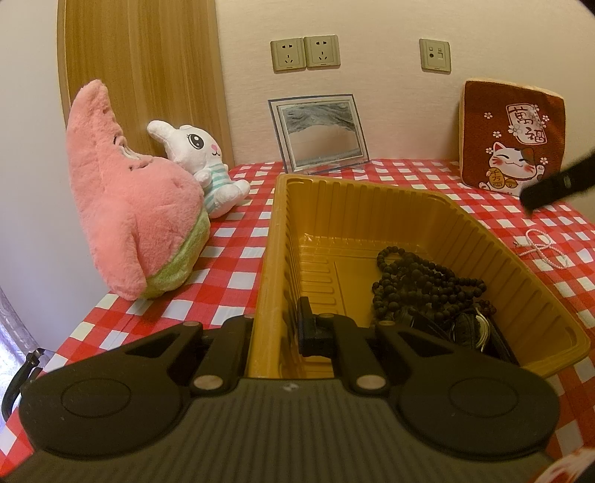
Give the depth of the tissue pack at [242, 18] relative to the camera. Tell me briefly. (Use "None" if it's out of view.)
None
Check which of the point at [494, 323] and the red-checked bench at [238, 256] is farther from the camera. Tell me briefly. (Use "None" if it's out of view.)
That would be the red-checked bench at [238, 256].
